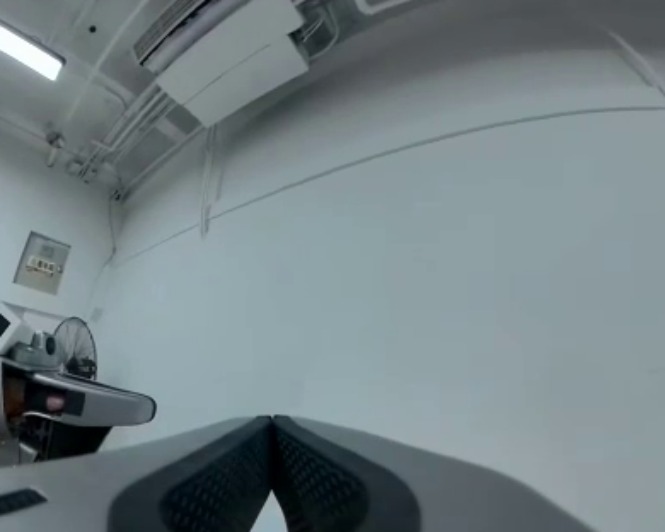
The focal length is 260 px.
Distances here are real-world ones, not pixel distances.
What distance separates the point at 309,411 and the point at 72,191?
326.2cm

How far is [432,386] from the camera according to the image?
724 mm

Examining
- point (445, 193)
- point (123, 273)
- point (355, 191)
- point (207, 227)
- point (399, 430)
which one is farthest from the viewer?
point (123, 273)

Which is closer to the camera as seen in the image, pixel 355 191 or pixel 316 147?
pixel 355 191

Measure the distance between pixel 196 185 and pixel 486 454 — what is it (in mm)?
2233

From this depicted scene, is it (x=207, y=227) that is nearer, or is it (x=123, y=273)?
(x=207, y=227)

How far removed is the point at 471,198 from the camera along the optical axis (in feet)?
2.950

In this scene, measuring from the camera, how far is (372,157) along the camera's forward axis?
1158mm

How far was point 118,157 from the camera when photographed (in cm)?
194.8

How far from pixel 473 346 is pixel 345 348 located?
410mm

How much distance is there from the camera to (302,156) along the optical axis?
1369 mm

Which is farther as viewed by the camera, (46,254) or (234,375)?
(46,254)

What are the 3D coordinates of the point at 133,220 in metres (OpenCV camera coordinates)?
(-2.072, -0.534, 2.215)

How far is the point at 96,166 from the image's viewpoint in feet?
6.415

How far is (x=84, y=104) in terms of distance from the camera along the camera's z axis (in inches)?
54.45

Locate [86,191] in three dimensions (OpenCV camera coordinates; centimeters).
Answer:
(-272.3, -93.8, 206.4)

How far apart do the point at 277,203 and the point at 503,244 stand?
1.014m

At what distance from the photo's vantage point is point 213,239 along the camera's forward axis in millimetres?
1433

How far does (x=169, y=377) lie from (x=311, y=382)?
3.018 feet

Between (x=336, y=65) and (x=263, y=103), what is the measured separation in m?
0.634

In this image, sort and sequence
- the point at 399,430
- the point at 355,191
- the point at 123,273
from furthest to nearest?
the point at 123,273
the point at 355,191
the point at 399,430

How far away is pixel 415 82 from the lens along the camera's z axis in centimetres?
123.9

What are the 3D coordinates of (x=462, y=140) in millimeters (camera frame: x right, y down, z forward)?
(546, -513, 998)
